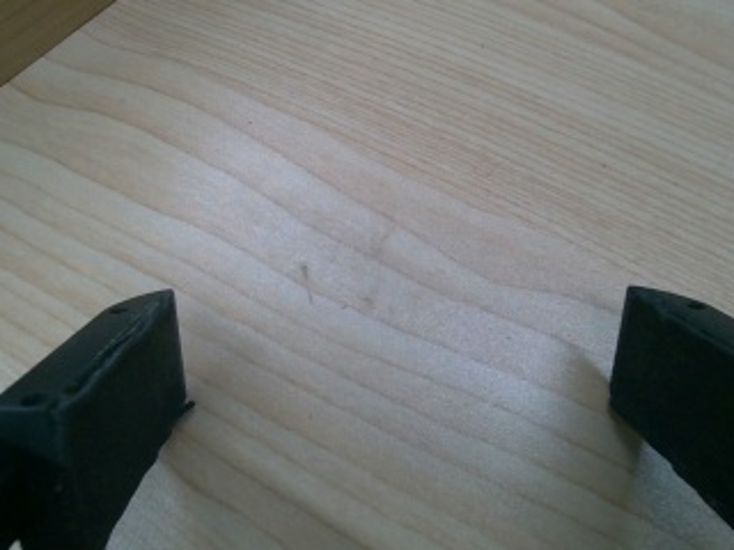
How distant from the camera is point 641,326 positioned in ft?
0.261

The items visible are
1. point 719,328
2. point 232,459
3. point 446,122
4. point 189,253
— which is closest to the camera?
point 719,328

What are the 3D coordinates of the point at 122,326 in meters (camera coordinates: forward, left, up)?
(0.072, 0.036, -0.008)

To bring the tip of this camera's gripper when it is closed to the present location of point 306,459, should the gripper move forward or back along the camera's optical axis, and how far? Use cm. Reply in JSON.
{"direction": "back", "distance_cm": 2.0}

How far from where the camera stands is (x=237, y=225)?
11.7cm

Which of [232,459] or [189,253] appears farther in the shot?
[189,253]

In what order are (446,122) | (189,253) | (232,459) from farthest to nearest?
(446,122)
(189,253)
(232,459)

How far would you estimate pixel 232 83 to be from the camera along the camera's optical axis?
140mm

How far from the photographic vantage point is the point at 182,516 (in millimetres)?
87

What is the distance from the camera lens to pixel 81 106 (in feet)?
0.441

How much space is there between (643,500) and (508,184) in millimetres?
73

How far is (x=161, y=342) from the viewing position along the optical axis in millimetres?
78

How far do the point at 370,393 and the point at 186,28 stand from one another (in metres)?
0.125

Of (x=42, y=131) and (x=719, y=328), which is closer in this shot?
(x=719, y=328)

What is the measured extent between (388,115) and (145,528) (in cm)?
11.0

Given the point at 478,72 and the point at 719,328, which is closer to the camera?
the point at 719,328

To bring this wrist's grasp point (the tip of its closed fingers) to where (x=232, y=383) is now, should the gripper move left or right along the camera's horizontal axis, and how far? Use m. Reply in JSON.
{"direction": "left", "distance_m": 0.032}

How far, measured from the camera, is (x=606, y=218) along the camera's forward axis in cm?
12.0

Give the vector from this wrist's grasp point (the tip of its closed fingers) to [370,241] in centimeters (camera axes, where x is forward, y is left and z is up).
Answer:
(0.3, 0.5, 1.4)

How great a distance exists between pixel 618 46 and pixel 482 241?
0.084 meters

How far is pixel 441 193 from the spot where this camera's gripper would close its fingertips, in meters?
0.031

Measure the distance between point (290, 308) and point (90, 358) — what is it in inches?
1.90

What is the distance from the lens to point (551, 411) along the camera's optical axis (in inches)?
3.86

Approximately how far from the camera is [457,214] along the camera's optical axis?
120mm

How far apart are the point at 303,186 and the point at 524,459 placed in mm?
78

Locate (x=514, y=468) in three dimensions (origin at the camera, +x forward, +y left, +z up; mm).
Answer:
(93, -27, -36)

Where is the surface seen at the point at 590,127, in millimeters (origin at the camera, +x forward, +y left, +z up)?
(134, -60, 40)
